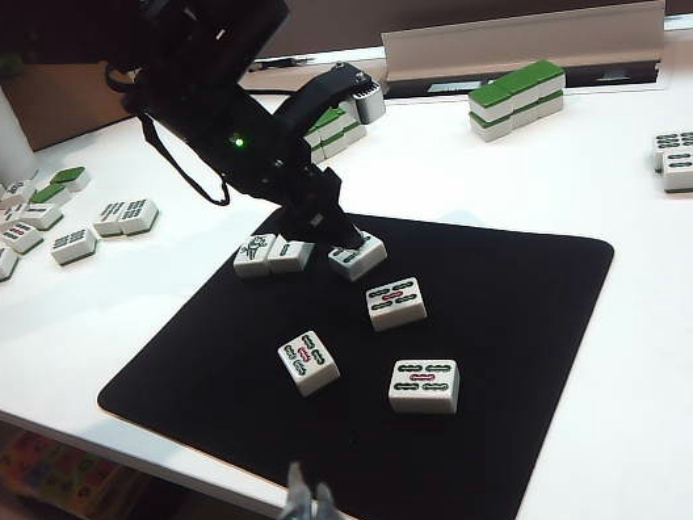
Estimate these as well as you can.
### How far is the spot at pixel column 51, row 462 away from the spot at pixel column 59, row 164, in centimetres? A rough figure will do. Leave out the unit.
69

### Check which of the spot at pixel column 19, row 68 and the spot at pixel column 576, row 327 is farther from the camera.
spot at pixel column 19, row 68

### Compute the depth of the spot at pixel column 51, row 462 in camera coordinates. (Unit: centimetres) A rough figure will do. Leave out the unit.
131

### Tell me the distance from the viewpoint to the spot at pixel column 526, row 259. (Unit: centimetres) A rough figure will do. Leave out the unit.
49

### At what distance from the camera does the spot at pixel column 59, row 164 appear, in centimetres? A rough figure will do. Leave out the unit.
99

